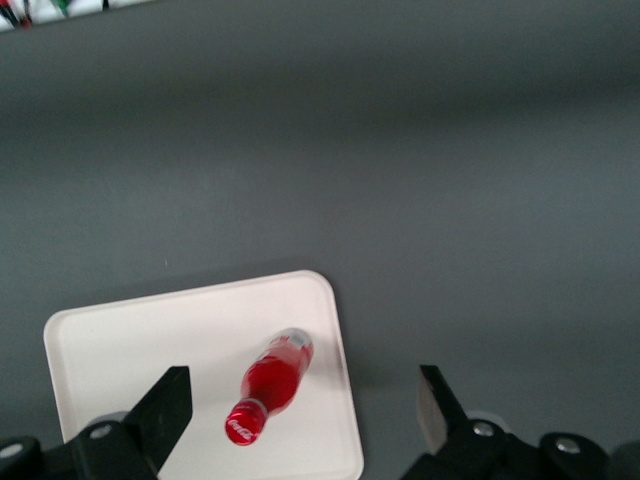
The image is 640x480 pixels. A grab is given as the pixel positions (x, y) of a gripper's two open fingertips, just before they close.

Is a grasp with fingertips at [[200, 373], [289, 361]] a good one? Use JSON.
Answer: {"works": false, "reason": "misses"}

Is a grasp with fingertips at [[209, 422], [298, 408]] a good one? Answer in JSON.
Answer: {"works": true}

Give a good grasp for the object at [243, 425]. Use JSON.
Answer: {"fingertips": [[232, 384], [285, 414]]}

